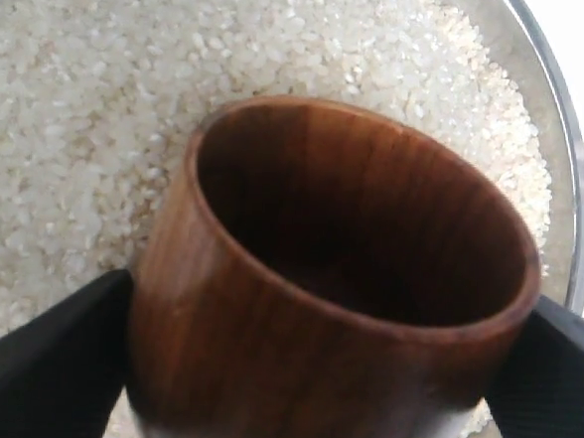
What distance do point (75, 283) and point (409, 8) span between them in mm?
137

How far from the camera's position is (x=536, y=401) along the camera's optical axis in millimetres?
88

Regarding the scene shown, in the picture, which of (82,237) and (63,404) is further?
(82,237)

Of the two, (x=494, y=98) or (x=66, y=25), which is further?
(x=494, y=98)

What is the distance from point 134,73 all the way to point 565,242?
0.164 meters

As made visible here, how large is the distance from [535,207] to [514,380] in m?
0.112

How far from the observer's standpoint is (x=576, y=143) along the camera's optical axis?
0.189 metres

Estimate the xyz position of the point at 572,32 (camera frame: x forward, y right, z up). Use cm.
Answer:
(21.2, 12.2, 8.2)

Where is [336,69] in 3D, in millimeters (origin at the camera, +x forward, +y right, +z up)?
(134, 12, 41)

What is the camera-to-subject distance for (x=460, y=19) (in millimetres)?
186

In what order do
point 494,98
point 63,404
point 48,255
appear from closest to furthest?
point 63,404 → point 48,255 → point 494,98

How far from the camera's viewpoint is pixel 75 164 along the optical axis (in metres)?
0.122

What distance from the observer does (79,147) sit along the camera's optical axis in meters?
0.122

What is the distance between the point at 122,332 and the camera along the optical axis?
103 millimetres

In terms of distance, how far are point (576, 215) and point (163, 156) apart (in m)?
0.155

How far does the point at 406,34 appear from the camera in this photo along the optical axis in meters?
0.157

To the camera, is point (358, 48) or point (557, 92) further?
point (557, 92)

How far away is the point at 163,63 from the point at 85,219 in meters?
0.044

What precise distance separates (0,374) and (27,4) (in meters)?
0.105

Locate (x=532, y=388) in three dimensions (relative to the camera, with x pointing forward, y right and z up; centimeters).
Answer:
(8.9, 4.3, -3.0)

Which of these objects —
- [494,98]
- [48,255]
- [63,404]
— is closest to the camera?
[63,404]

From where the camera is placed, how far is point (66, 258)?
0.122 metres

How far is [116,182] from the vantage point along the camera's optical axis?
122 mm
